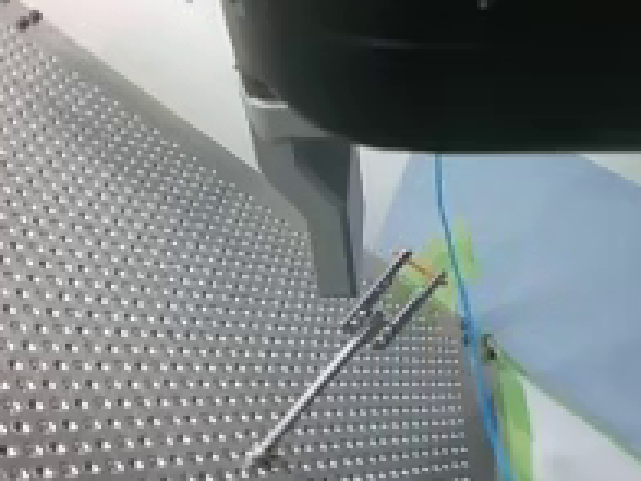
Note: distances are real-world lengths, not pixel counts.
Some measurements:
Distance (pixel (191, 11), pixel (57, 158)): 25.6 in
pixel (122, 83) observed depth: 37.2 in
farther object (pixel (11, 76) | pixel (570, 217)): Pixel (570, 217)
viewer distance to pixel (57, 158): 30.1 in
distance between pixel (122, 83) and pixel (125, 158): 5.4 in
